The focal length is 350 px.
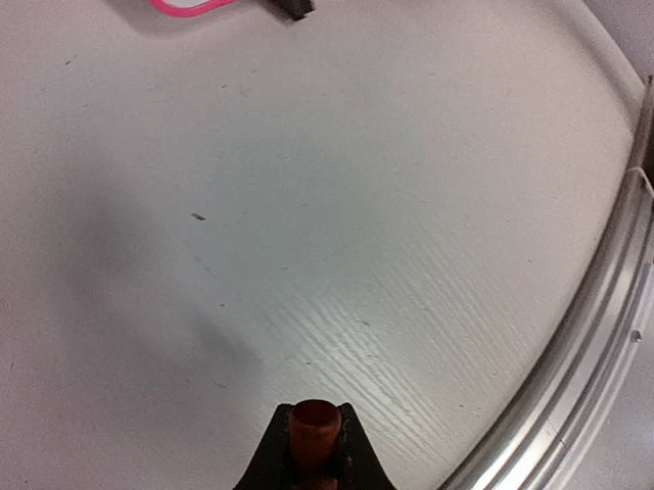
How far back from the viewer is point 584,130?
0.256 metres

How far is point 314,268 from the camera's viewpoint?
17.1 cm

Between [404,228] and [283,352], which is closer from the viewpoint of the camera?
[283,352]

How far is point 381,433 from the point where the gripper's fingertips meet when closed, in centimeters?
9.2

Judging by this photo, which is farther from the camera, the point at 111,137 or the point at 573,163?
the point at 573,163

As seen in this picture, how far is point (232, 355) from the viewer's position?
15.4 centimetres

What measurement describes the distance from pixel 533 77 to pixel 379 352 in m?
0.273

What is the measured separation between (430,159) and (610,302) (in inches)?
7.73

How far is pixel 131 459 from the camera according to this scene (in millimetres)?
131

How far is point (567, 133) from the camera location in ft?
0.808

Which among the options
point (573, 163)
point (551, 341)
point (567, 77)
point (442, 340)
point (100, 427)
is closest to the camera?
point (100, 427)

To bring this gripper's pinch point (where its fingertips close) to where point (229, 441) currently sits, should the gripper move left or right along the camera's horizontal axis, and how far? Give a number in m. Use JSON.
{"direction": "left", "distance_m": 0.043}

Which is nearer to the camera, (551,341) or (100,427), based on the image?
(100,427)

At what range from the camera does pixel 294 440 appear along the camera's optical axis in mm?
72

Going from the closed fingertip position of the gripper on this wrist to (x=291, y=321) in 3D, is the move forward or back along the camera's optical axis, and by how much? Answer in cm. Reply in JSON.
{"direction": "forward", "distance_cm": 7.0}

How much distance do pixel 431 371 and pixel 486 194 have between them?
11.6 cm

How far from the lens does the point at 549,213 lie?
219mm

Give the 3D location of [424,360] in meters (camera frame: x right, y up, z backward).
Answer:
(0.058, -0.066, -0.175)

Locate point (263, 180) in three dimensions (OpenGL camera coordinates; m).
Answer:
(-0.028, 0.030, -0.173)

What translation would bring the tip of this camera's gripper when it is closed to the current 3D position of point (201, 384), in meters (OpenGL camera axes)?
(-0.055, -0.017, -0.054)

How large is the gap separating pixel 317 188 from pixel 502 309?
13.6cm

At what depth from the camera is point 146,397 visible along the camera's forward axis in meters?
0.140

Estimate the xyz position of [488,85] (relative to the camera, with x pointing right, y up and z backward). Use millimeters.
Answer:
(132, 118, -229)

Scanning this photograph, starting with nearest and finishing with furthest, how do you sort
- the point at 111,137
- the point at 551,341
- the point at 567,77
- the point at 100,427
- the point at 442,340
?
1. the point at 100,427
2. the point at 111,137
3. the point at 442,340
4. the point at 551,341
5. the point at 567,77

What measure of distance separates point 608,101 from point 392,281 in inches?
14.59

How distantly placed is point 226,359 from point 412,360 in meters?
0.096

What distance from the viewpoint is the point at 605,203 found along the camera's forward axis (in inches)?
9.62
